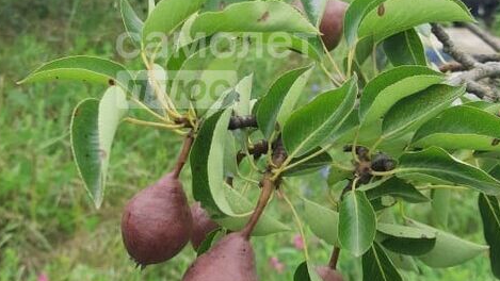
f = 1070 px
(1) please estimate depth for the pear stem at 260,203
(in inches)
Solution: 22.1 inches.
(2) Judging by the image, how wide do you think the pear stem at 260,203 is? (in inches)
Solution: 0.2 inches.
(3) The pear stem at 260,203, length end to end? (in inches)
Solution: 1.4 inches.
